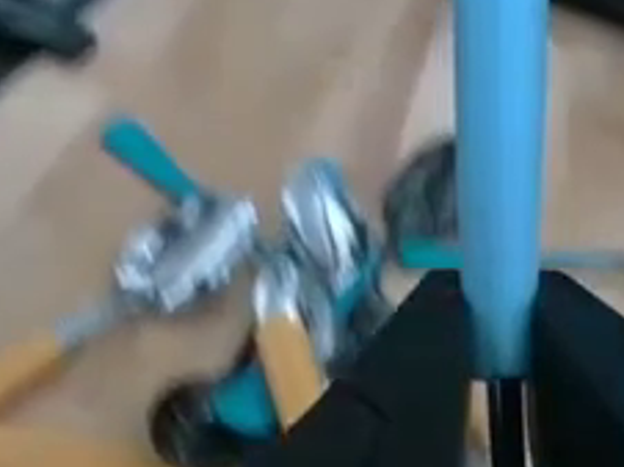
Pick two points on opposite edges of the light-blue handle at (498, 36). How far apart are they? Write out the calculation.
Actual size ≈ 1.1 cm
Endpoints: (458, 39), (546, 33)
Size in pixels = √((546 − 458)² + (39 − 33)²) = 88 px
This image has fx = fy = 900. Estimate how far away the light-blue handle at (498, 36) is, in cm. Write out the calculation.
Distance = focal length × actual size / size in pixels = 900 × 1.1 / 88 = 11.3 cm
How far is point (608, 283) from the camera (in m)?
0.431
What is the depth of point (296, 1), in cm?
56.4
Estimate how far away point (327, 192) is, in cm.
39.8
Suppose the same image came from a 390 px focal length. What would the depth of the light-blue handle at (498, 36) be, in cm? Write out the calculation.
Distance = focal length × actual size / size in pixels = 390 × 1.1 / 88 = 4.9 cm
